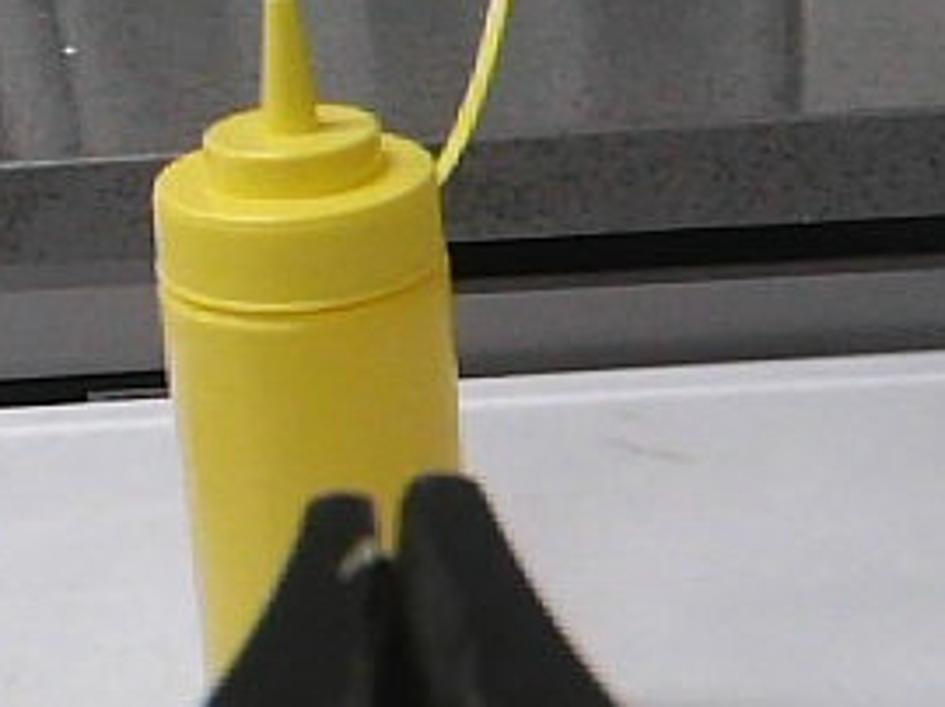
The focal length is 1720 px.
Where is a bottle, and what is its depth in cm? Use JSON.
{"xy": [299, 229], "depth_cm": 35.1}
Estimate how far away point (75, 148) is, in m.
0.65
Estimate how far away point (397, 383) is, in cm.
36.3
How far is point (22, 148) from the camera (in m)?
0.65
